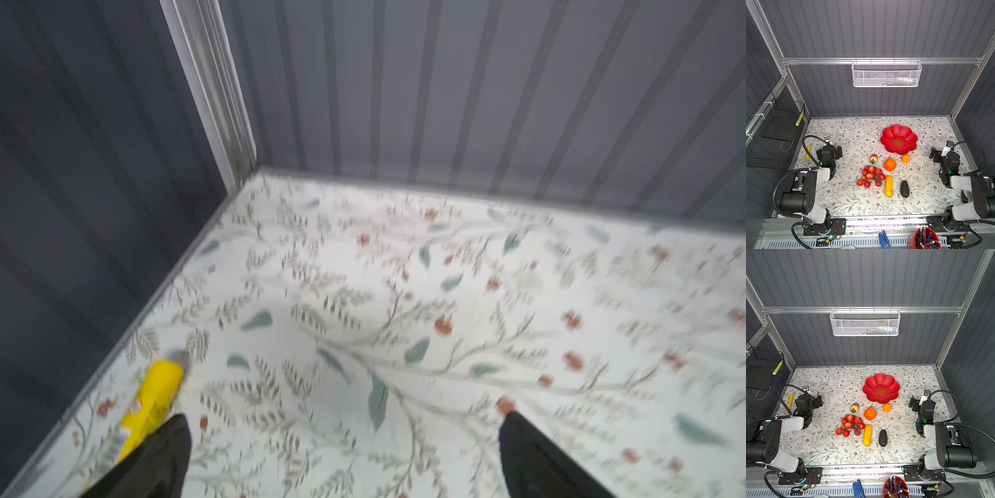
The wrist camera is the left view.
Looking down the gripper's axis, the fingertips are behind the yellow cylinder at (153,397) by 10 centimeters.
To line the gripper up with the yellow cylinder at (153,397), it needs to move 14 centimeters left.
